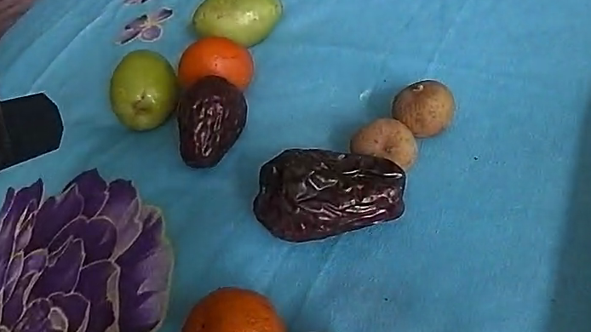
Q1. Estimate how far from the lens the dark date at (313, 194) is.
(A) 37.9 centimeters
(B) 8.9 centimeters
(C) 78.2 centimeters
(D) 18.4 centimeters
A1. (D)

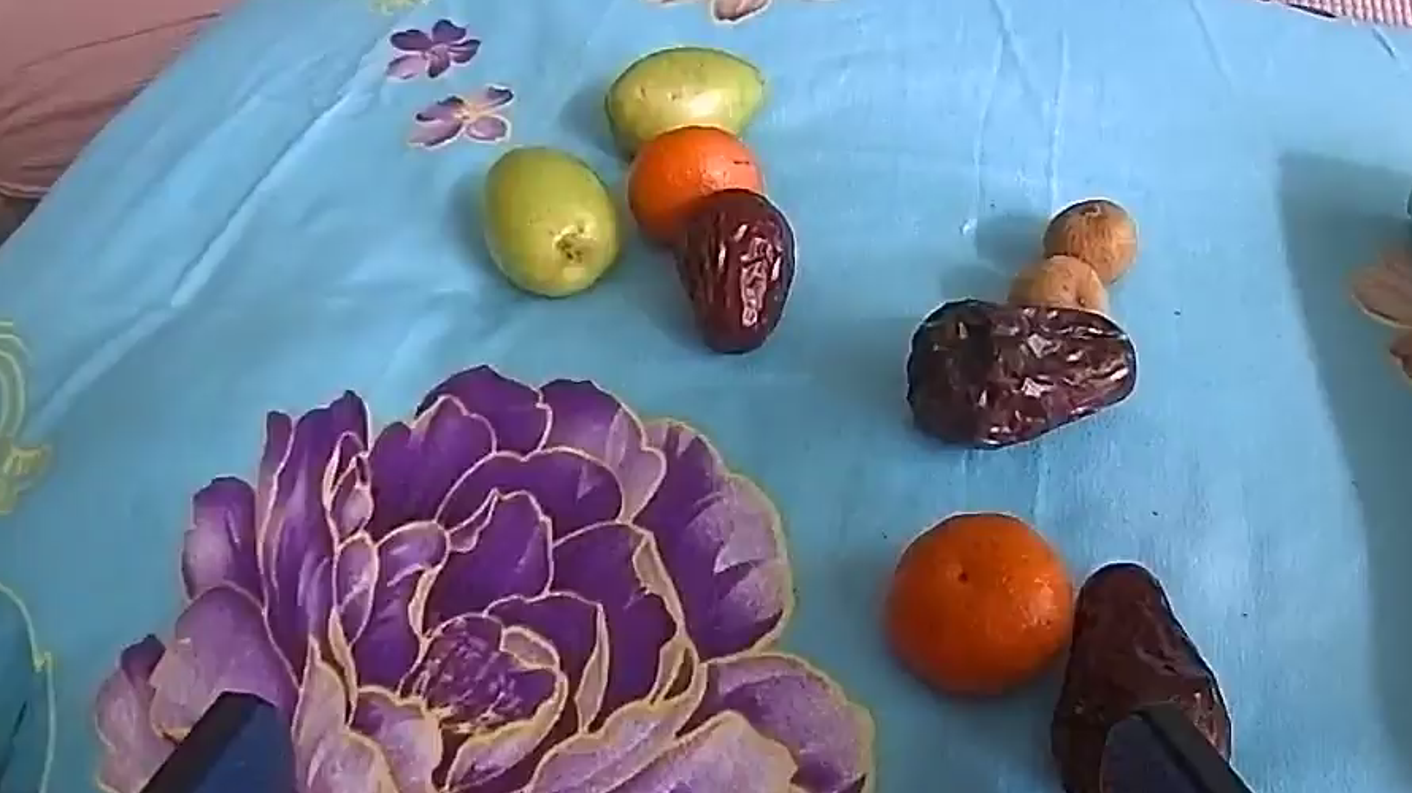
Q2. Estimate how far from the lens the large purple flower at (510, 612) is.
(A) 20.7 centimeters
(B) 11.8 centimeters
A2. (A)

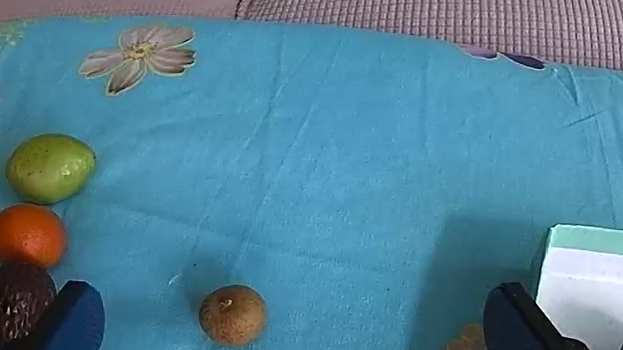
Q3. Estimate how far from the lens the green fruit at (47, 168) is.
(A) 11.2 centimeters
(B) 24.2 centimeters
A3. (B)

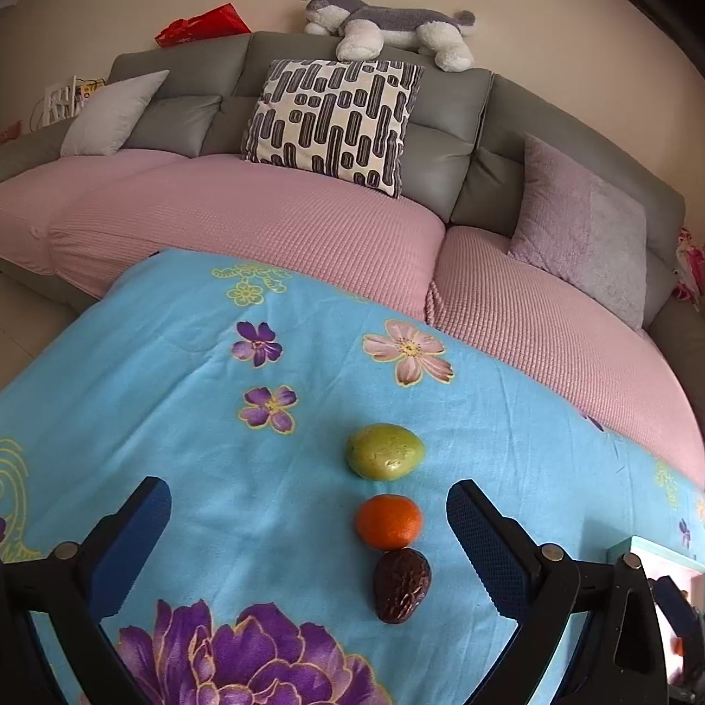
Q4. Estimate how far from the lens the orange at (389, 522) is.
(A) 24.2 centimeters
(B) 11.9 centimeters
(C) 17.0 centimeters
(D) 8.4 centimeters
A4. (C)

